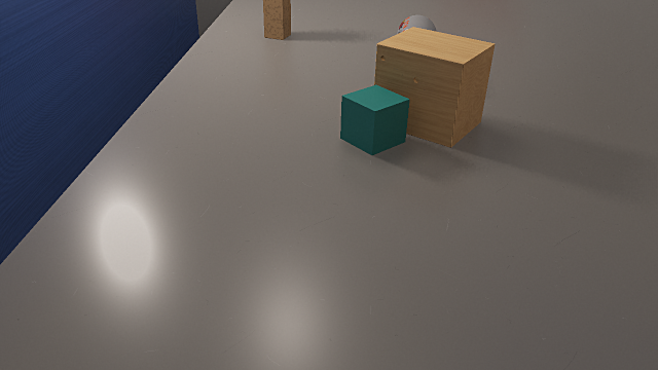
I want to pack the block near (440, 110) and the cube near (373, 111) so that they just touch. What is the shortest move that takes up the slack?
approximately 0.5 cm
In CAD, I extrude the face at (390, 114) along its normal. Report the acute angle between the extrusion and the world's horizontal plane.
approximately 0°
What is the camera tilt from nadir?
approximately 58°
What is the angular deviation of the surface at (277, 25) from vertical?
approximately 0°
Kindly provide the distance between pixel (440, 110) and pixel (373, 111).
approximately 7.1 cm
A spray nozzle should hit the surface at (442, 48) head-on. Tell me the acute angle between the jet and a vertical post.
approximately 0°
